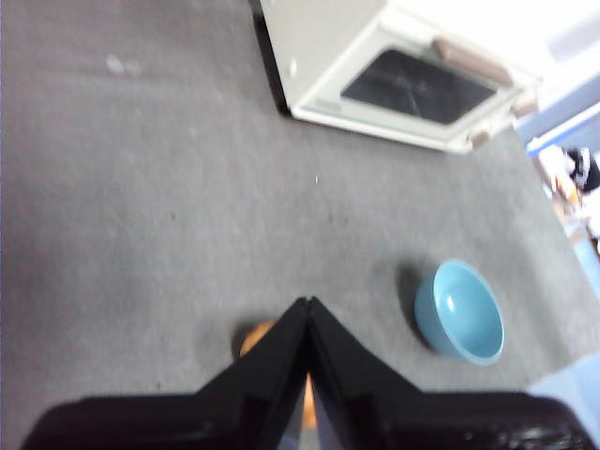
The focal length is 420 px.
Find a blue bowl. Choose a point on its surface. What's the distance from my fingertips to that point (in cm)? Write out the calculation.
Where the fingertips would meet: pixel (310, 328), depth ≈ 12.3 cm
Blue bowl: pixel (457, 313), depth ≈ 55.4 cm
Forward = object depth - fingertip depth = 55.4 - 12.3 = 43.1 cm
Right of the fingertips ≈ 19.4 cm
Down from the fingertips ≈ 8.4 cm
Straight-line distance = sqrt(forward^2 + right^2 + down^2) = sqrt(43.1^2 + 19.4^2 + 8.4^2) = 48.0 cm
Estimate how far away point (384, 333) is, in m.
0.480
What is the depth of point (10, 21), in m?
0.374
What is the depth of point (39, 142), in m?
0.346
